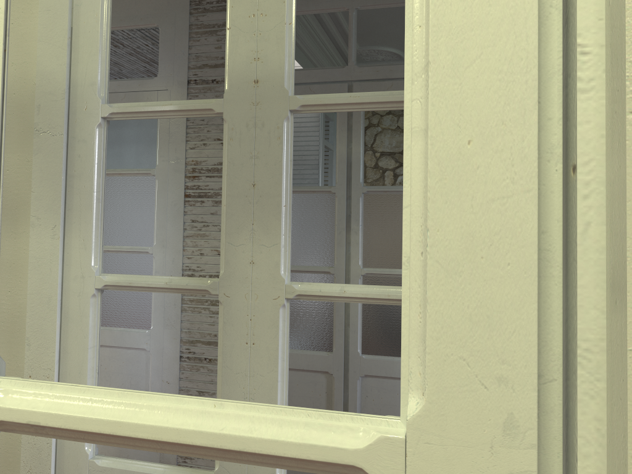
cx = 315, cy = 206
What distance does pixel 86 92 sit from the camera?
55.7 inches

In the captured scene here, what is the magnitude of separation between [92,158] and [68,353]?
501 mm

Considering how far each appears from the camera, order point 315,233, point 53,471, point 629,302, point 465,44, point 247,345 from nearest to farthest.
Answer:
point 629,302, point 465,44, point 247,345, point 53,471, point 315,233

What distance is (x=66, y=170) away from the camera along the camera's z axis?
1.42 meters

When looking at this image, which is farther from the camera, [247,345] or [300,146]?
[300,146]

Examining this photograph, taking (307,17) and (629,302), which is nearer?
(629,302)

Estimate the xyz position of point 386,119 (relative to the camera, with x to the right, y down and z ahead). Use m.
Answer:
(0.36, -0.44, 2.75)

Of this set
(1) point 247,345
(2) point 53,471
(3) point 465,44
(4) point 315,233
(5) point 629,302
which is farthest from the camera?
(4) point 315,233

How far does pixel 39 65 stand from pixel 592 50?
146 centimetres

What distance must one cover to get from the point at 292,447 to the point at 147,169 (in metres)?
2.90

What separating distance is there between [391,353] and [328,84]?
1395 mm

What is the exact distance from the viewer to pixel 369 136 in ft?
9.08

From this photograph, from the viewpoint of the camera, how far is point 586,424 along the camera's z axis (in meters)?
0.32

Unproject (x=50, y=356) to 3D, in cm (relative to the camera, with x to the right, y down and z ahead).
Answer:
(-68, 38, 139)

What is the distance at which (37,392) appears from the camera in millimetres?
421

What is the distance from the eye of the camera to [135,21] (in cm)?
312

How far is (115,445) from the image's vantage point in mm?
407

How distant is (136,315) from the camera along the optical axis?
3053 millimetres

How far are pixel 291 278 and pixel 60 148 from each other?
1.61m

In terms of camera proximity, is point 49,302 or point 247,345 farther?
point 49,302

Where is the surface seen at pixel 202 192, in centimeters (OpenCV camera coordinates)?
(-62, -7, 298)

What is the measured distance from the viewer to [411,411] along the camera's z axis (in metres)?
0.34

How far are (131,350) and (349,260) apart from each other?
1.35 metres
